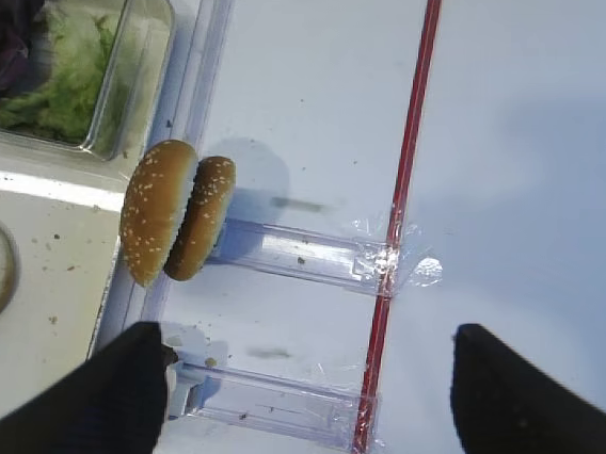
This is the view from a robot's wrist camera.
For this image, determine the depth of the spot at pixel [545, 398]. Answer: 8.5 cm
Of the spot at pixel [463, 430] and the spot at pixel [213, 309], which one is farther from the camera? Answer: the spot at pixel [213, 309]
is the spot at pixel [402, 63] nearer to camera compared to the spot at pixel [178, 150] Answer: no
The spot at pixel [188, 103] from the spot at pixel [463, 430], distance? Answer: 35.3 cm
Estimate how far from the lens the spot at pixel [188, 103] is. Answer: 41.1 cm
